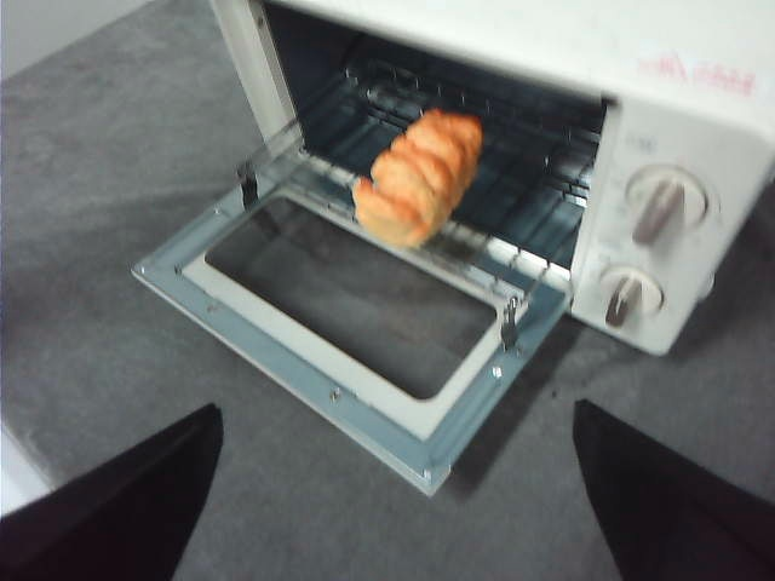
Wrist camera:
[INFO] the bread at 419,177 major axis length: 4.1 inches
[INFO] nearer of the oven at 678,122 and the bread at 419,177: the oven
[INFO] width of the bread at 419,177 in scene: 2.3 inches
